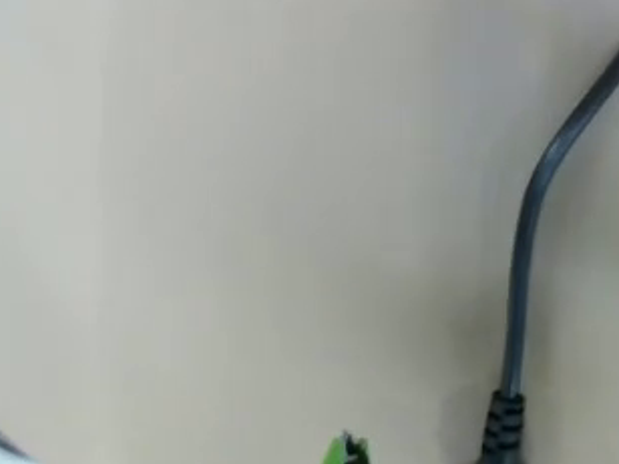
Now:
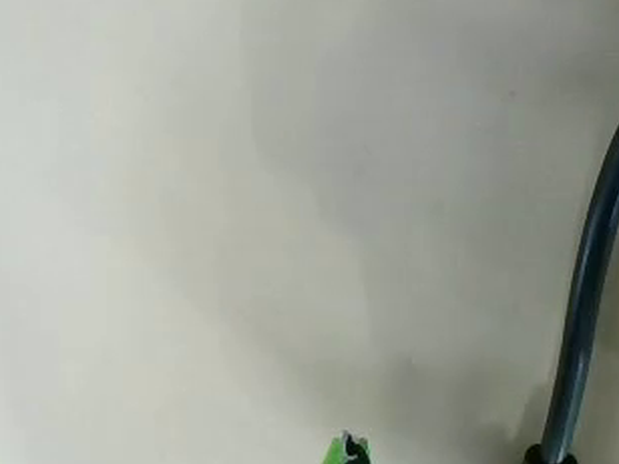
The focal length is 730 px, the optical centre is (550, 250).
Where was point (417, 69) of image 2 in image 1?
[419, 150]
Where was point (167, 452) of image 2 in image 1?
[247, 429]
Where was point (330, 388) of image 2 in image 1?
[369, 359]
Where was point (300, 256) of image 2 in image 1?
[350, 269]
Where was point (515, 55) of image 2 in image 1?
[475, 138]
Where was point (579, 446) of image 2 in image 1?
[533, 382]
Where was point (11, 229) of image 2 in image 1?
[134, 272]
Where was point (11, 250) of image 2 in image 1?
[132, 287]
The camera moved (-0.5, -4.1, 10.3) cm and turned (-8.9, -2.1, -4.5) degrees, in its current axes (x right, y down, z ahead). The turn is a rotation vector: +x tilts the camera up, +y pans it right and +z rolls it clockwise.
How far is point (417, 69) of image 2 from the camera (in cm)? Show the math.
Same point in image 1: (419, 150)
Lens distortion: too large to triangulate
Depth by eye ≈ 14.1 cm
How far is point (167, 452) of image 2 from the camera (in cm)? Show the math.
Same point in image 1: (247, 429)
Lens distortion: too large to triangulate
Depth by eye ≈ 19.3 cm
